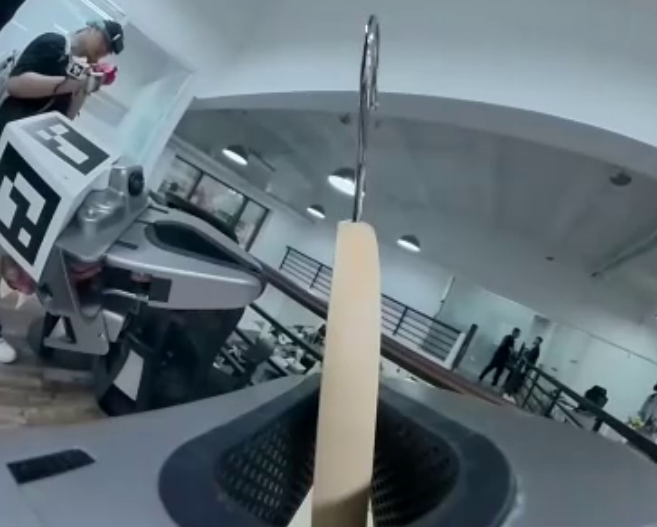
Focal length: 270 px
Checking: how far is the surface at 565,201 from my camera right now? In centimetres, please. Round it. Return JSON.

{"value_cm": 295}

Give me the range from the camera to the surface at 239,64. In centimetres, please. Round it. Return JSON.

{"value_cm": 240}

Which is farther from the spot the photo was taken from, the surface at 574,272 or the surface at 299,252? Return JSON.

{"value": "surface at 299,252"}

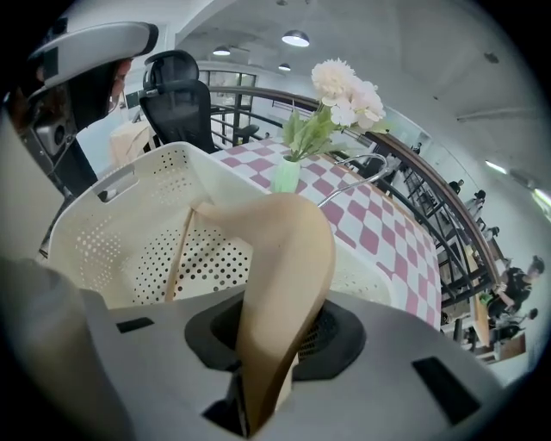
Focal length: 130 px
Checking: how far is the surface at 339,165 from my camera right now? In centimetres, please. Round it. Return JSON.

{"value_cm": 57}

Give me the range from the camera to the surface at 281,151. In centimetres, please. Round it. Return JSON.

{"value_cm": 53}

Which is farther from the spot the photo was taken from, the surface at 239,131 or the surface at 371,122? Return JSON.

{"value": "surface at 239,131"}

